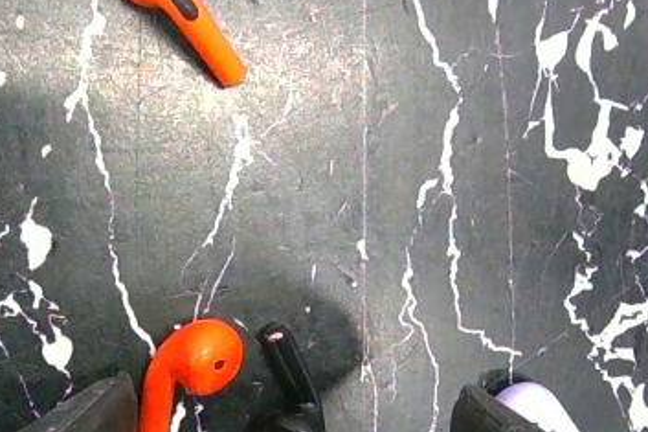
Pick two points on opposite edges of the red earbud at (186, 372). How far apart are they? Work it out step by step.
Real size ≈ 2.8 cm
Opposite edges: (138, 426), (229, 325)
Size in the image = √((229 − 138)² + (426 − 325)²) = 136 px
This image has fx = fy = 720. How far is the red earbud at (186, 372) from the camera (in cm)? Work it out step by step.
Distance from the camera = focal length × real size / size in the image = 720 × 2.8 / 136 = 14.8 cm
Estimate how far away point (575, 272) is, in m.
0.185
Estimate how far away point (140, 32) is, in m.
0.137
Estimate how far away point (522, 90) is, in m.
0.169
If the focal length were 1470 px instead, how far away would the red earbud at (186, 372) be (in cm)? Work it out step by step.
Distance from the camera = focal length × real size / size in the image = 1470 × 2.8 / 136 = 30.3 cm
